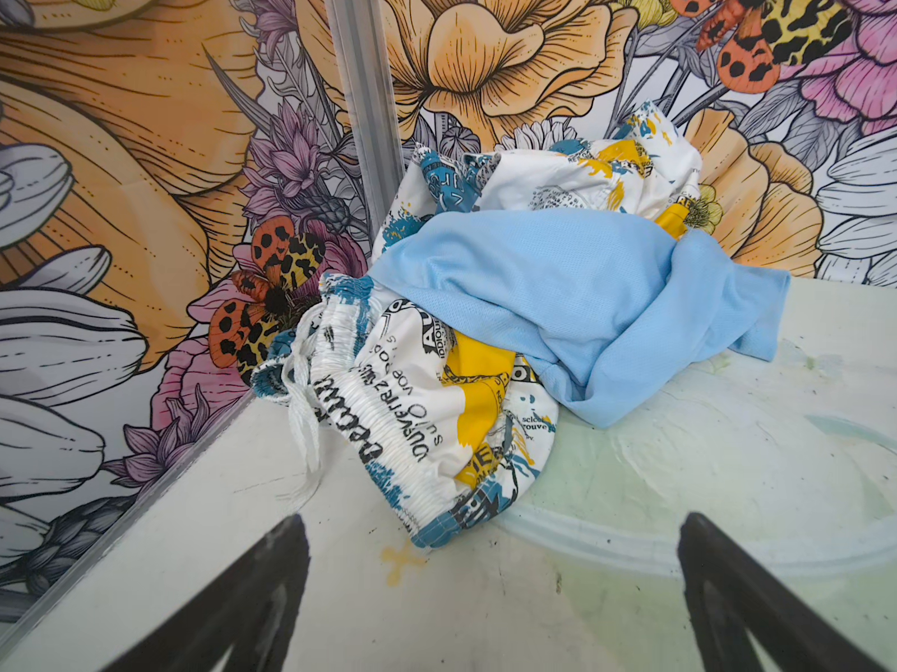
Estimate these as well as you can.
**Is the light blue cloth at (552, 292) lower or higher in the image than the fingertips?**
Higher.

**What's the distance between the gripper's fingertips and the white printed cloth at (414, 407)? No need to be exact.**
10 centimeters.

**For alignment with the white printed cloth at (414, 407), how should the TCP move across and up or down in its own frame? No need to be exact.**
Left 4 centimeters, then down 3 centimeters.

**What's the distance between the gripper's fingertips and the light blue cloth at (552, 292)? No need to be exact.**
17 centimeters.

